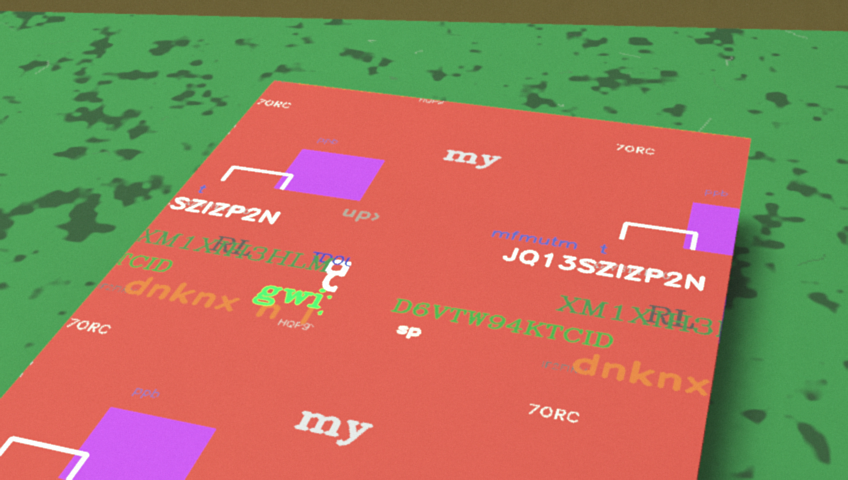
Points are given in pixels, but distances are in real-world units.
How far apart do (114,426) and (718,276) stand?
11.5 centimetres

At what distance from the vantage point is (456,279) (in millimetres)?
230

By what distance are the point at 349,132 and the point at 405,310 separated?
6.8cm

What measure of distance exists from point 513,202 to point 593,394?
61mm

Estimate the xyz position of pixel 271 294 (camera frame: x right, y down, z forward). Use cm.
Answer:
(-2.9, 1.0, 22.7)

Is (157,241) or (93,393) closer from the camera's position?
(93,393)

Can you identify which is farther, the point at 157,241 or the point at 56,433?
the point at 157,241

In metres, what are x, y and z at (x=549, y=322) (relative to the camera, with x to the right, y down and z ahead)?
(0.023, 0.015, 0.218)

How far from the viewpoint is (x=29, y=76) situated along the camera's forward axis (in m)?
0.358

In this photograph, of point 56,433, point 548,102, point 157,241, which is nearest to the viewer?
point 56,433

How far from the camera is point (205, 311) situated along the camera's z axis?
0.224m

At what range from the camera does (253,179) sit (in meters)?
0.262

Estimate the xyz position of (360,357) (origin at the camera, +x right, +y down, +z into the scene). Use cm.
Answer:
(-1.1, 2.1, 21.2)

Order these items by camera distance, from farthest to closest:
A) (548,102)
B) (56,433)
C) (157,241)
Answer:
1. (548,102)
2. (157,241)
3. (56,433)

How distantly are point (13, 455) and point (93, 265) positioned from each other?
89 mm

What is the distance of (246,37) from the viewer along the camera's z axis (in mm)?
376

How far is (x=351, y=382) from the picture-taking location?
206mm

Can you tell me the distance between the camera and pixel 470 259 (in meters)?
0.235

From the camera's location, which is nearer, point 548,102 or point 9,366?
point 9,366

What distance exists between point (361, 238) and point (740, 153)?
8.9 centimetres

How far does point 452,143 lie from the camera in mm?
272

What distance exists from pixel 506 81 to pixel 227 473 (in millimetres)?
186

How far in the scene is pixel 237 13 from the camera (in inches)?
89.68
